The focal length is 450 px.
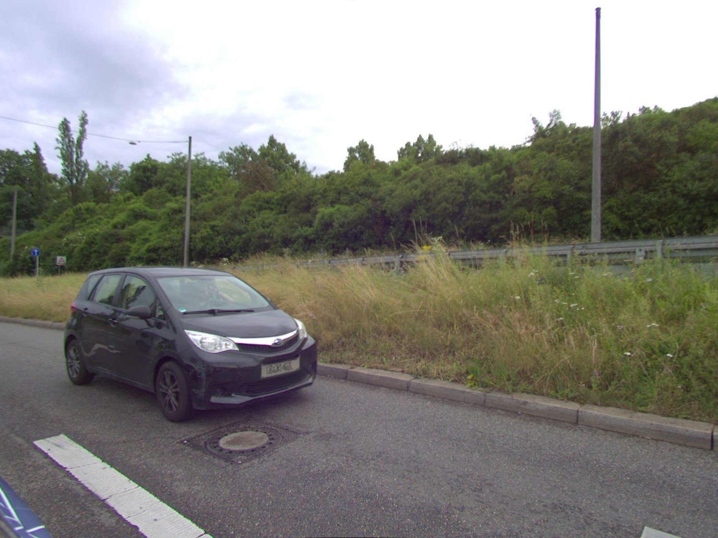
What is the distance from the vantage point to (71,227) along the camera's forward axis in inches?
2107

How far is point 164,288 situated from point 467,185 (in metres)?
20.8

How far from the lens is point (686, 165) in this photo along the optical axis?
19.1 metres

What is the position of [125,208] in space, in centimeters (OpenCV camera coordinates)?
(-3049, -774, 5820)

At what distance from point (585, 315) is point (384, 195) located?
75.1 ft

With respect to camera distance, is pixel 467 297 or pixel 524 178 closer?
pixel 467 297

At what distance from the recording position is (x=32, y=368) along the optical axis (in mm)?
7216

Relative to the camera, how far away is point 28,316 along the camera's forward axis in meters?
14.4

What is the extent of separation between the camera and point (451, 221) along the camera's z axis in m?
26.1

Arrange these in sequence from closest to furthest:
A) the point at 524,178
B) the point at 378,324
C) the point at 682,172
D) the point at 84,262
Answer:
the point at 378,324
the point at 682,172
the point at 524,178
the point at 84,262

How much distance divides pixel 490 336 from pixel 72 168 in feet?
251

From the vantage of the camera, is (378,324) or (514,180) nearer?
(378,324)

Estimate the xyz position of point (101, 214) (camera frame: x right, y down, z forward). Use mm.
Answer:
(-33578, -6863, 58033)

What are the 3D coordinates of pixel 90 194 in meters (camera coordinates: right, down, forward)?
(-40.99, -11.06, 67.98)

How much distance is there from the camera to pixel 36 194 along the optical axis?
73.1 metres

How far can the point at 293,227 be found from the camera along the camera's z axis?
33.4m

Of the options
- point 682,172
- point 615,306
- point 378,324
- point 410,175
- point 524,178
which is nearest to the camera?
point 615,306

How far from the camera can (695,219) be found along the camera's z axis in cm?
1909

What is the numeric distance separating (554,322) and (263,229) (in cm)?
3167

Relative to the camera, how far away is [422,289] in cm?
730

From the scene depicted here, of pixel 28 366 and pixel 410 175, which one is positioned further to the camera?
pixel 410 175

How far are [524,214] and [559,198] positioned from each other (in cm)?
174

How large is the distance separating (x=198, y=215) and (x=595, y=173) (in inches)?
1405
